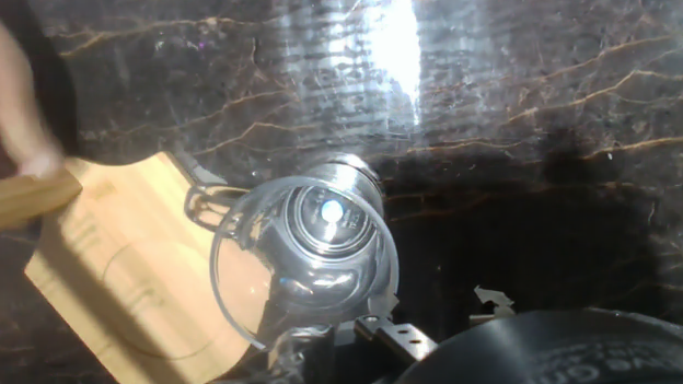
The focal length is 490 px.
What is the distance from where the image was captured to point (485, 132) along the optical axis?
341mm

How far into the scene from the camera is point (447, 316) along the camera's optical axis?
1.204ft

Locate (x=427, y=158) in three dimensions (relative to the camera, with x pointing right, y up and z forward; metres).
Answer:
(0.061, 0.024, 0.348)

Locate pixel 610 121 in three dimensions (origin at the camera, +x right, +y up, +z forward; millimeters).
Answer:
(180, 47, 331)

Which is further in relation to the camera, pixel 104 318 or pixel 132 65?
pixel 104 318

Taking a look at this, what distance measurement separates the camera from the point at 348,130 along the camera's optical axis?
350 millimetres

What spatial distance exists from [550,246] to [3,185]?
35.8 centimetres

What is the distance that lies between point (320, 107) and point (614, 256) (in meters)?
0.232

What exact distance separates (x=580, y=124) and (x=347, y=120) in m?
0.158

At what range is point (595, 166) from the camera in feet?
1.107

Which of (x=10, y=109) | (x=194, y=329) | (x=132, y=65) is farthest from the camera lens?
(x=194, y=329)

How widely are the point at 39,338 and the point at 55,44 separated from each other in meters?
0.231

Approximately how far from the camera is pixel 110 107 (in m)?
0.364

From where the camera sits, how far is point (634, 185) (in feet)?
1.105

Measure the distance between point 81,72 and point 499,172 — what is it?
0.307 metres

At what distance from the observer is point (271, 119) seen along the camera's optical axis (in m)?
0.354

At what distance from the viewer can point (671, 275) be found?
0.345 metres

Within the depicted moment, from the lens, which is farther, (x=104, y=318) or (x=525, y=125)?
(x=104, y=318)

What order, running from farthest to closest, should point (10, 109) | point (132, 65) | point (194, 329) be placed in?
point (194, 329)
point (132, 65)
point (10, 109)

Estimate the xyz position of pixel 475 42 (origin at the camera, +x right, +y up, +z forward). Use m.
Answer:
(0.090, 0.100, 0.332)

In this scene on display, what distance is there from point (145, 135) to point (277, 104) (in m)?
0.101

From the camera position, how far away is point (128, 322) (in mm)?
386

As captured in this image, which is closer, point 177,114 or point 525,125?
point 525,125
